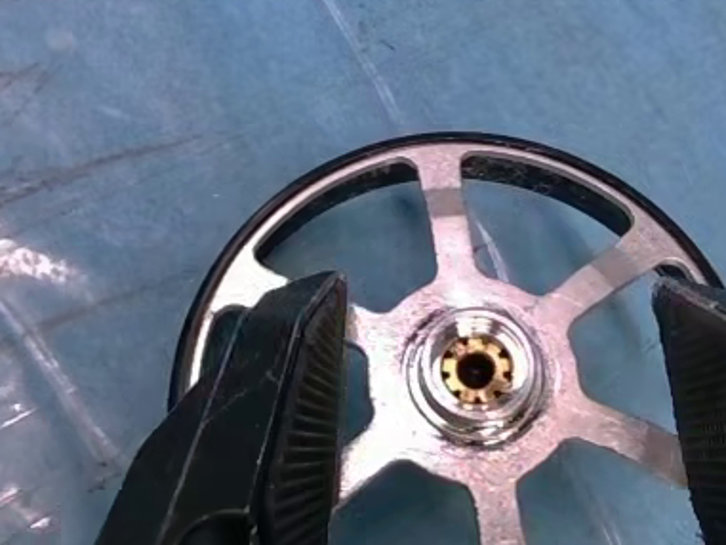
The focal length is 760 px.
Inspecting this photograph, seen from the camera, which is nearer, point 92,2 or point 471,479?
point 471,479

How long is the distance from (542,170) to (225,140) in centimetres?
5.6

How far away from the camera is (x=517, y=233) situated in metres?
0.144

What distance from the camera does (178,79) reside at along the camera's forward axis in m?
0.135

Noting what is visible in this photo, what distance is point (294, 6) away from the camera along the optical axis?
146 mm

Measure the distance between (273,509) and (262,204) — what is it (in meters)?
0.073

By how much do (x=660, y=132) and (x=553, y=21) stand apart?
0.114ft

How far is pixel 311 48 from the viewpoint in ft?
0.474

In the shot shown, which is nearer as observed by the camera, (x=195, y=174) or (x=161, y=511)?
(x=161, y=511)

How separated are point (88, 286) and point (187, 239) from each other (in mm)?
17

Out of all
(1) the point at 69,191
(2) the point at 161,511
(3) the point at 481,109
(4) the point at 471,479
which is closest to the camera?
(2) the point at 161,511

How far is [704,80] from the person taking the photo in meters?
0.172

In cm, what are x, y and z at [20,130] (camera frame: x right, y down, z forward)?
(-5.6, -2.3, 12.6)

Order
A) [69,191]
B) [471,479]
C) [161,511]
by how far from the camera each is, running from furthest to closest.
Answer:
[69,191] → [471,479] → [161,511]

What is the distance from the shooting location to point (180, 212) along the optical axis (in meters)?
0.129

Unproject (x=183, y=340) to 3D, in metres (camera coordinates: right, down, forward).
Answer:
(-0.027, 0.010, 0.116)

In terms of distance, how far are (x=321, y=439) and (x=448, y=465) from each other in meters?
0.026

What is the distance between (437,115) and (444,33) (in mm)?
20

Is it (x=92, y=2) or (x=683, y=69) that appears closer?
(x=92, y=2)

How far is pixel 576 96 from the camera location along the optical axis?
16.0 cm

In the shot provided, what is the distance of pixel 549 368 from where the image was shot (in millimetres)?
105

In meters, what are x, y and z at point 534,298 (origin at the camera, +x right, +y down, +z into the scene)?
(0.025, 0.004, 0.107)

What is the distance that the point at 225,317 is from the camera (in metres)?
0.116
